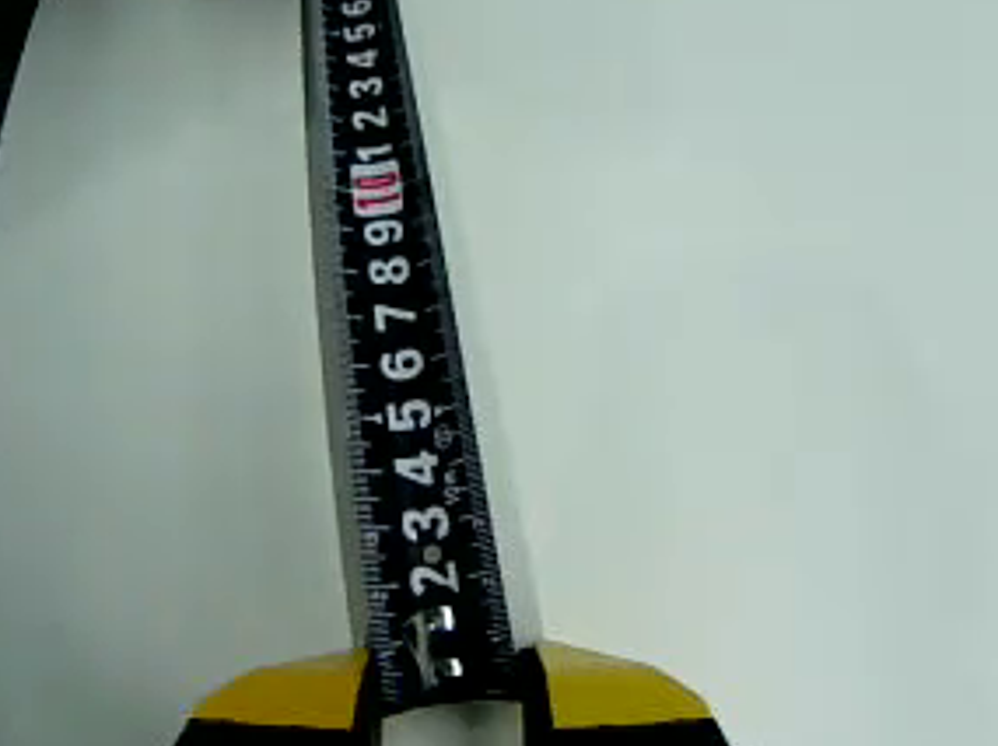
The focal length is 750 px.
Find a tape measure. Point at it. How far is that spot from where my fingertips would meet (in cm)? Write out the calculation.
Where the fingertips would meet: at (454, 645), depth ≈ 12.5 cm
Tape measure: at (407, 450), depth ≈ 13.0 cm
Forward = object depth - fingertip depth = 13.0 - 12.5 = 0.5 cm
Right of the fingertips ≈ -0.8 cm
Down from the fingertips ≈ -3.6 cm
Straight-line distance = √(forward² + right² + down²) = √(0.5² + (-0.8)² + (-3.6)²) = 3.7 cm
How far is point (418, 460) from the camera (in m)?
0.130
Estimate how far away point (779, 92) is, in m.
0.178
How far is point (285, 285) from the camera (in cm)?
16.1
